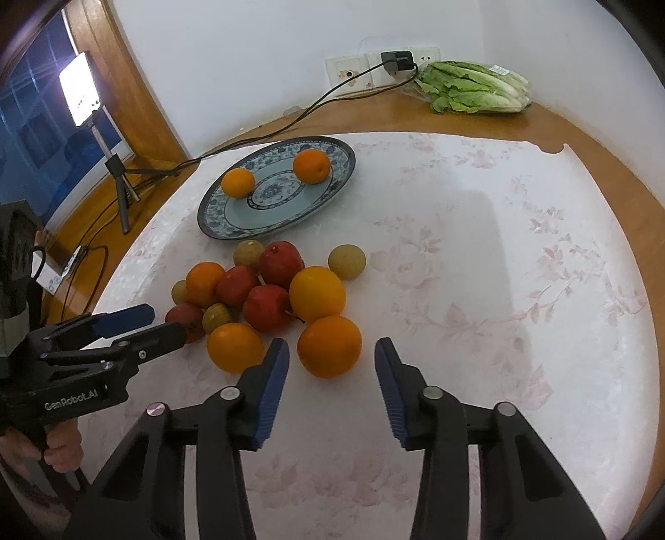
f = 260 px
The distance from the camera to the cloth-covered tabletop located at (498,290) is 14.1 cm.
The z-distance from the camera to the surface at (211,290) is 16.9 cm.
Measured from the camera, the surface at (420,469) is 9.9 cm away.
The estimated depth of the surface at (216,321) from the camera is 15.7 cm.
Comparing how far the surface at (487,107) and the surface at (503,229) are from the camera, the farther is the surface at (487,107).
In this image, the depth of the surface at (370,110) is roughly 36.0 cm.
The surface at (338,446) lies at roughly 11.7 cm from the camera.
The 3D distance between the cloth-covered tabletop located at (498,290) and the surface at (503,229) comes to 5.8 cm.
